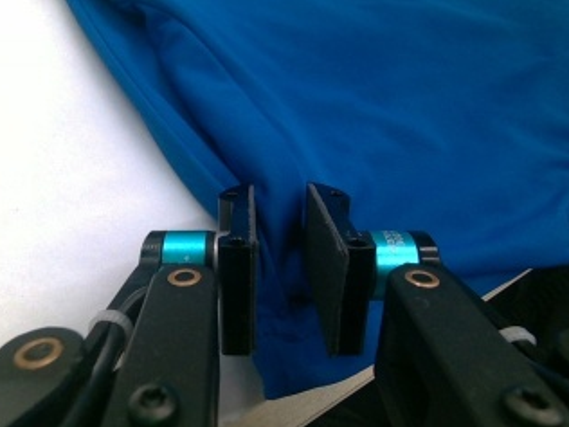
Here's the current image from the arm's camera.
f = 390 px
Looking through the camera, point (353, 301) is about 8 cm away.
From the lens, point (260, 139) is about 11 cm away.
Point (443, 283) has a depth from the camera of 7 cm.
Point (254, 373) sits 9 cm from the camera.
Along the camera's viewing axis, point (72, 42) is 14 cm out.
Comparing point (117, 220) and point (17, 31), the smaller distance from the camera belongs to point (117, 220).
